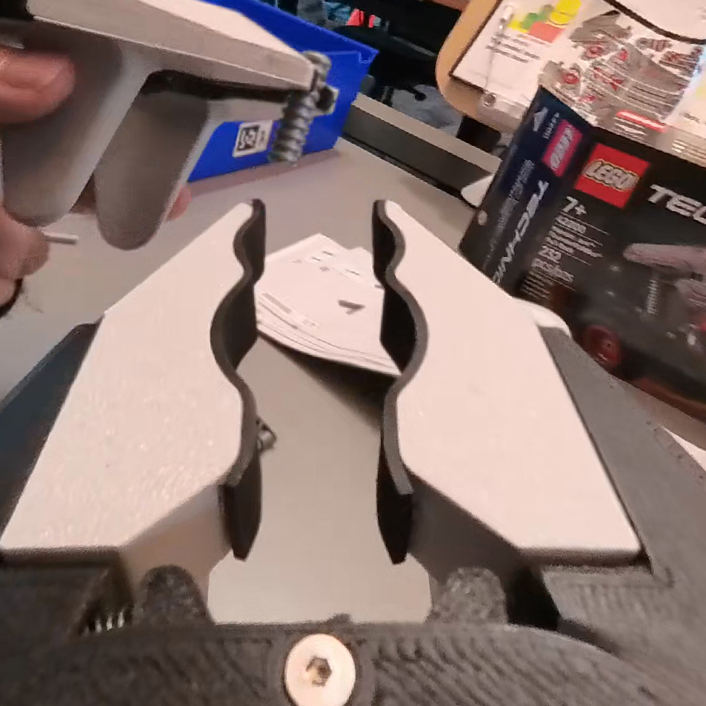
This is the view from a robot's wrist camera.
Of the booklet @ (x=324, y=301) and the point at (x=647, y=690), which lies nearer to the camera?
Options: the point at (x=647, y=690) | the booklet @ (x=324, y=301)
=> the point at (x=647, y=690)
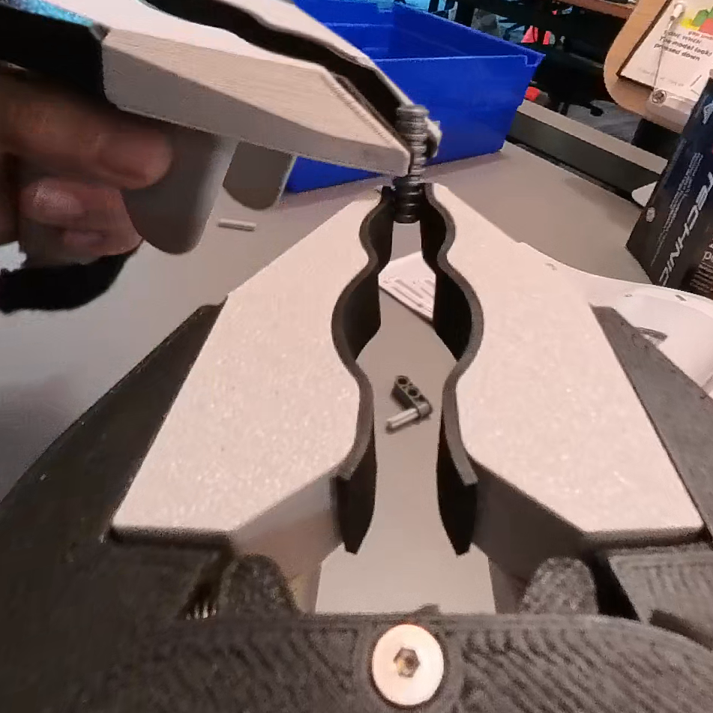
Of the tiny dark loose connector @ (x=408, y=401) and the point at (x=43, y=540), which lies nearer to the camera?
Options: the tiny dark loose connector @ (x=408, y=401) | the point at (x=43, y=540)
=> the point at (x=43, y=540)
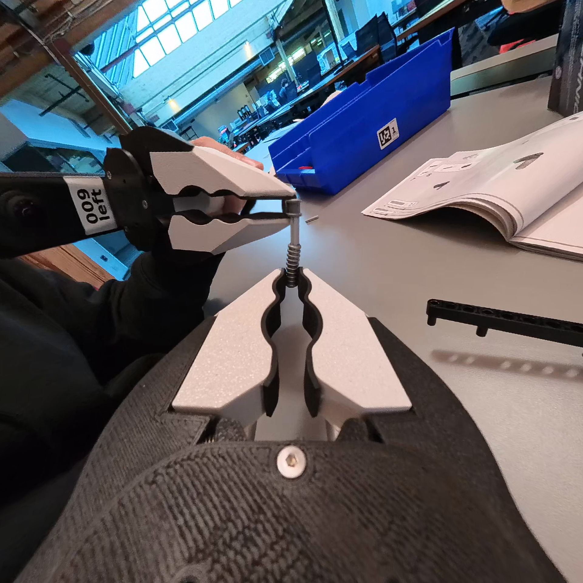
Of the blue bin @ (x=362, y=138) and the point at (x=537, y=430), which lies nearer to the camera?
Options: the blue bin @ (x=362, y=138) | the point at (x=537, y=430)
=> the point at (x=537, y=430)
